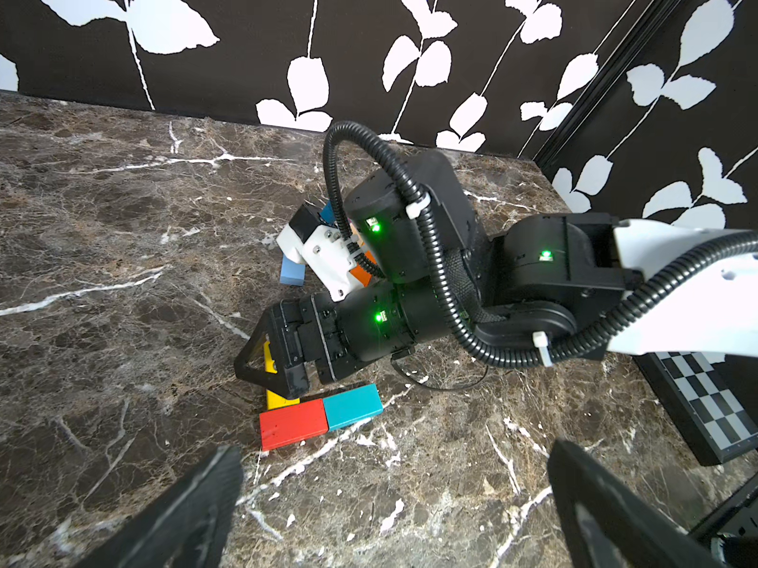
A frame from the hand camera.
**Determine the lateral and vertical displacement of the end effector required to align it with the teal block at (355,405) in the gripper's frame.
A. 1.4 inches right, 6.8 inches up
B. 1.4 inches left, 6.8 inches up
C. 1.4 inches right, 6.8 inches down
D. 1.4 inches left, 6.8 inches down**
D. 1.4 inches left, 6.8 inches down

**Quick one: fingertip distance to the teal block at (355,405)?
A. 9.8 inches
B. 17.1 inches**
A. 9.8 inches

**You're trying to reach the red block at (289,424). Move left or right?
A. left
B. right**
A. left

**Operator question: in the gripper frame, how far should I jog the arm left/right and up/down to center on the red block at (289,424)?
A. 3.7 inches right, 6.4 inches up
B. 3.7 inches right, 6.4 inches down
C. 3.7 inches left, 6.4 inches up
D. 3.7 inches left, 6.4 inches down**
D. 3.7 inches left, 6.4 inches down

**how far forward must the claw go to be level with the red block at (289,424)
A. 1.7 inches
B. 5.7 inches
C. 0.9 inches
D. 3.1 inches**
B. 5.7 inches

